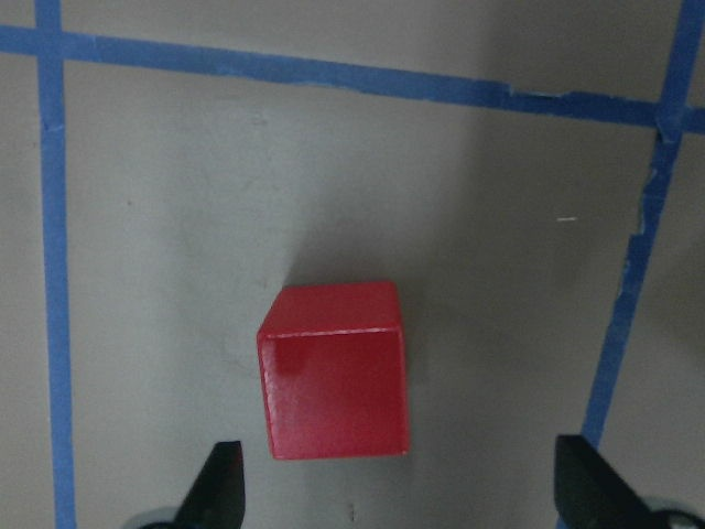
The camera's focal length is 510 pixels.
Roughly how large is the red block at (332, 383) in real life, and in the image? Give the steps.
Physical span ≈ 6.5 cm
Opposite edges: (327, 286), (337, 456)
Span in pixels = √((337 - 327)² + (456 - 286)²) = 170 px
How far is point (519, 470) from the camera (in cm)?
23.5
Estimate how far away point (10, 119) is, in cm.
19.8
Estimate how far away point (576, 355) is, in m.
0.219
